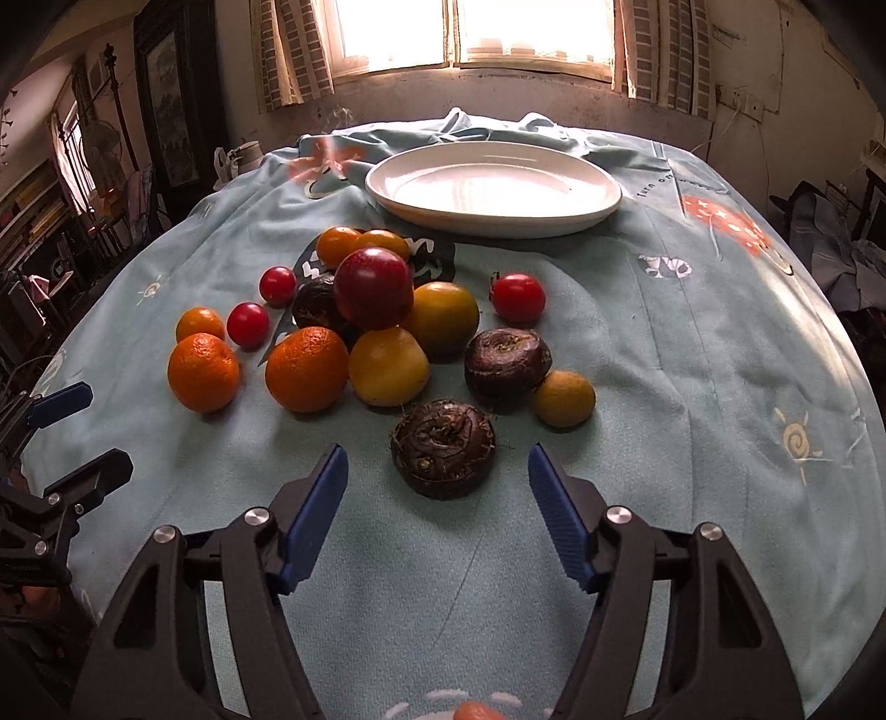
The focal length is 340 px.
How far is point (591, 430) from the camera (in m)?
0.140
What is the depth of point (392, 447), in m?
0.136
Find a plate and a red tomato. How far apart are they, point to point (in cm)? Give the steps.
Plate: at (487, 188), depth: about 32.7 cm
Red tomato: at (518, 296), depth: about 18.5 cm
Difference in the image plane: about 14.7 cm
Depth difference = 32.7 - 18.5 = 14.2 cm
Distance = sqrt(difference in the image plane^2 + depth difference^2) = sqrt(14.7^2 + 14.2^2) = 20.4 cm
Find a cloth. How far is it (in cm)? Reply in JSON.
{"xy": [429, 594], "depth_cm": 10.2}
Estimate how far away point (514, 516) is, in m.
0.121
